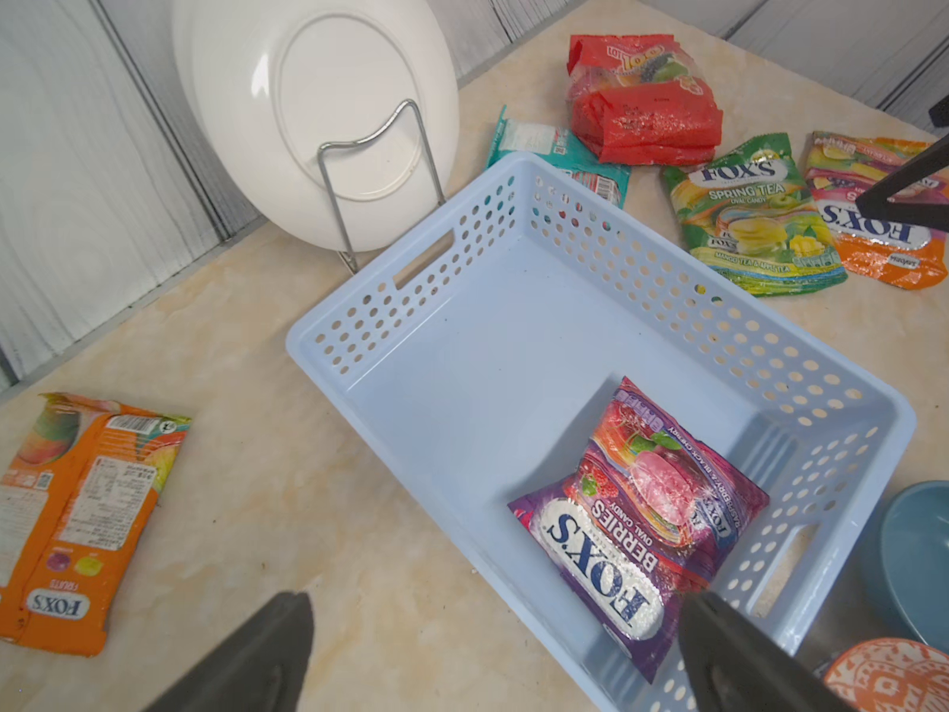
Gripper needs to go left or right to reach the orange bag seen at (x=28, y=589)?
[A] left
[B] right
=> A
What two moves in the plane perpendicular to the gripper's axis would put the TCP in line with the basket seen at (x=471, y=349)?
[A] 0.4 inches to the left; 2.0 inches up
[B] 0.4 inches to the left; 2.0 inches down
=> B
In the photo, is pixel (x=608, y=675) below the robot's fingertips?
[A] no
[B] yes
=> B
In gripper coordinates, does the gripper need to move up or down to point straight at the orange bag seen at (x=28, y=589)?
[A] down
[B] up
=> A
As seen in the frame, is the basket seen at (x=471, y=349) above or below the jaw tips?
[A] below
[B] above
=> B
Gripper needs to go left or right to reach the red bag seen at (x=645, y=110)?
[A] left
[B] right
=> B
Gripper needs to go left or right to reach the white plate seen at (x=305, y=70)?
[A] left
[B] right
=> A
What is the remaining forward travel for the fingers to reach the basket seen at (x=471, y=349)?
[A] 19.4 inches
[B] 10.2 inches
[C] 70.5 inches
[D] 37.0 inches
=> B
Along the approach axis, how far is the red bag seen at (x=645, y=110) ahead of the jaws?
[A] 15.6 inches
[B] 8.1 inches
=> A
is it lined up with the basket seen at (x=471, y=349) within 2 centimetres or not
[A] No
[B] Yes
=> A
